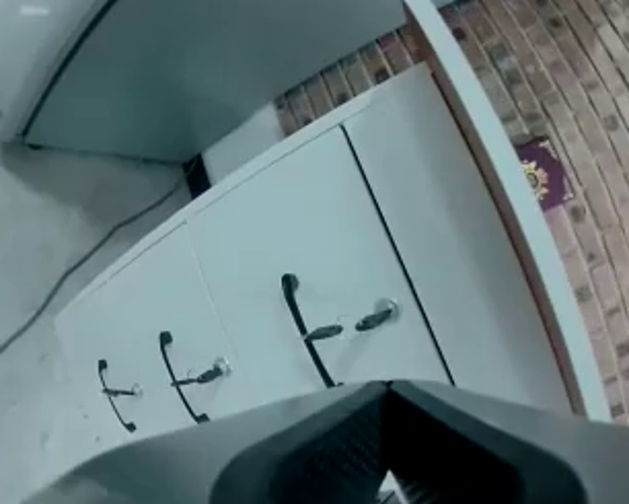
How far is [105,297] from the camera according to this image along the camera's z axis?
40.8cm

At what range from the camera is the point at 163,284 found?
0.341 m

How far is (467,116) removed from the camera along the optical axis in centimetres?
14.4

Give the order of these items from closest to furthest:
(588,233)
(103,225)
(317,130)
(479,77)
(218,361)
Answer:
1. (317,130)
2. (218,361)
3. (588,233)
4. (479,77)
5. (103,225)

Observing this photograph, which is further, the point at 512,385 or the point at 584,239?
the point at 584,239

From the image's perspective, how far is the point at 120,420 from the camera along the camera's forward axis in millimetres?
444

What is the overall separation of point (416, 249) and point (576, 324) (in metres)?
0.115

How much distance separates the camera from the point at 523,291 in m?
0.180

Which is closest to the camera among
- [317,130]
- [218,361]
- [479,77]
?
[317,130]

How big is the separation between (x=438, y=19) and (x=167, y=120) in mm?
724

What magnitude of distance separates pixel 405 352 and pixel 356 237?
0.315 feet

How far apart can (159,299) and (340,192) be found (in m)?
0.247

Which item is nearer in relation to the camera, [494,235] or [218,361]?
[494,235]

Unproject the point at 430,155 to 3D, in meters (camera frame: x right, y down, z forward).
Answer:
(0.081, -0.068, 0.200)

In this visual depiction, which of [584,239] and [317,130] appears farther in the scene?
[584,239]

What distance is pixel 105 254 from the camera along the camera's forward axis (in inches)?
26.18

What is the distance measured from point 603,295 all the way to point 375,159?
2.363ft

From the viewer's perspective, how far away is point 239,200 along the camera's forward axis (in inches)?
10.97

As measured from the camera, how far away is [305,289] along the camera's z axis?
0.258m

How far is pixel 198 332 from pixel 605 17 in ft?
3.451

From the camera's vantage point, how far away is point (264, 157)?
0.262 m

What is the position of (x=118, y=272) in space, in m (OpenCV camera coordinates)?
(-0.254, 0.030, 0.384)

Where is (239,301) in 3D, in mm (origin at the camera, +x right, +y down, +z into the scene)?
(-70, 46, 291)
